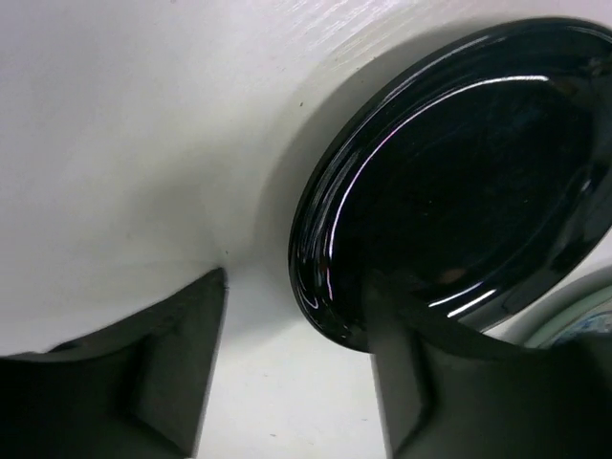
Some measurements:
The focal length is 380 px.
From the camera, how far is the glossy black plate at (459, 182)? Use centimetres. Leave out the unit.
Answer:
14.4
From the camera, how far is the point at (338, 340)? Use centimetres. Leave out the unit.
Answer:
17.0
From the camera, how far is the point at (120, 404)? Use centimetres. Leave out the unit.
Answer:
6.6
From the camera, how far is the point at (366, 391)? Use centimetres. Leave out the unit.
Answer:
24.0
